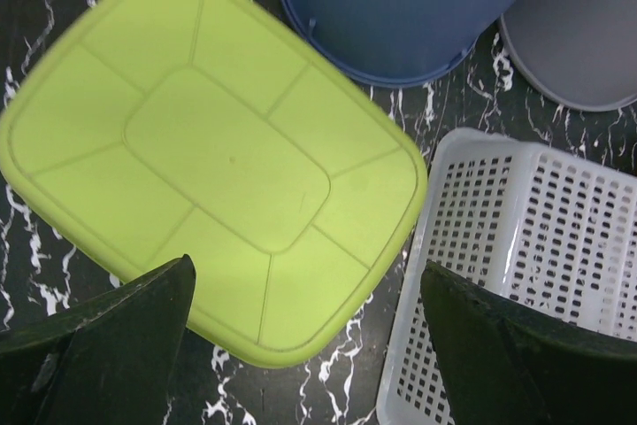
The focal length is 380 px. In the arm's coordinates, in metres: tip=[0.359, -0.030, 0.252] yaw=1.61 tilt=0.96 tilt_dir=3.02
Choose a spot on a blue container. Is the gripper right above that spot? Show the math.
Blue container: at (394, 42)
Where the gripper would land: (267, 252)
Error right in the image ≈ 0.116 m
Error up in the image ≈ 0.191 m
Image right, in the arm's axes = (cos(yaw), sin(yaw)) = (cos(1.61), sin(1.61)) = (-0.039, 0.999)
Image up, in the arm's axes = (-sin(yaw), cos(yaw)) = (-0.999, -0.039)
Move = error right * image right + error up * image up = 0.116 * (-0.039, 0.999) + 0.191 * (-0.999, -0.039) = (-0.195, 0.108) m
New position = tip + move = (0.359, -0.030) + (-0.195, 0.108) = (0.164, 0.078) m
Distance to move = sqrt((-0.195)^2 + 0.108^2) = 0.223 m
Lined up (within 0.02 m)? 0.223 >= 0.02, so no
